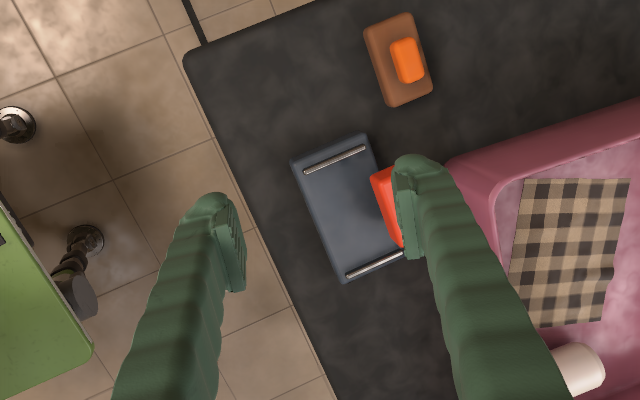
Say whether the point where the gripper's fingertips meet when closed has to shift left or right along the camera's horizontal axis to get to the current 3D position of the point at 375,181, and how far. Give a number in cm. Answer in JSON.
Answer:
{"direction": "right", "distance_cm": 6.5}

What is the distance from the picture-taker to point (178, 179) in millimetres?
1351

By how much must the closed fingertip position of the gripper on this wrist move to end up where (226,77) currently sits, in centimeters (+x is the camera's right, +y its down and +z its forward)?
(-10.8, -15.0, 31.0)

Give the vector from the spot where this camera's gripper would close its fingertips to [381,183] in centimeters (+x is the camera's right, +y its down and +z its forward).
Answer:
(7.0, -2.6, 28.8)

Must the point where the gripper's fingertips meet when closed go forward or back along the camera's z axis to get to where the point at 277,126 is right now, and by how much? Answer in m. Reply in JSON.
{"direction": "forward", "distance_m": 0.337}

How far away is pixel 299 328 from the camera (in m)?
1.563

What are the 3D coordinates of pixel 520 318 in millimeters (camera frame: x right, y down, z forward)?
(44, 26, 103)

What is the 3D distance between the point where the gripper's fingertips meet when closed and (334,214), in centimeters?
35.0

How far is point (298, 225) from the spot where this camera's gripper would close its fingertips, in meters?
0.379

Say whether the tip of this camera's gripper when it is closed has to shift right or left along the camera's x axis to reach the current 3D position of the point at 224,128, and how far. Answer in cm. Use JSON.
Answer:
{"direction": "left", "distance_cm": 11.3}

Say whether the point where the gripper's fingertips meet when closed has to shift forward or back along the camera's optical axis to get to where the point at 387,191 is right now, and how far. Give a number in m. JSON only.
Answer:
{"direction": "forward", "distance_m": 0.290}

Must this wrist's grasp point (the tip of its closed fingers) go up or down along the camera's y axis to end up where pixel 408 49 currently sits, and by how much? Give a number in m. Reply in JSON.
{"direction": "up", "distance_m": 0.177}

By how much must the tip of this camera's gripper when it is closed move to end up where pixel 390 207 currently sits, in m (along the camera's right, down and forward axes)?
(0.081, 0.001, 0.297)

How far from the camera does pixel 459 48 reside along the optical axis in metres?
0.592

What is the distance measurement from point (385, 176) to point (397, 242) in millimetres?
82

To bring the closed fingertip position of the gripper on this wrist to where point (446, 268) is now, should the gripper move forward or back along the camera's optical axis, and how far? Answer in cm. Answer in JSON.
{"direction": "back", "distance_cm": 10.4}

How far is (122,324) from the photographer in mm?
1432

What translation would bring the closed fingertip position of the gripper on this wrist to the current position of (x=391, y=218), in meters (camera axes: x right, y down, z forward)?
(0.083, 0.014, 0.302)

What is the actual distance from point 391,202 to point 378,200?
0.091ft

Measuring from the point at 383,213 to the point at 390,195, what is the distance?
0.038 meters
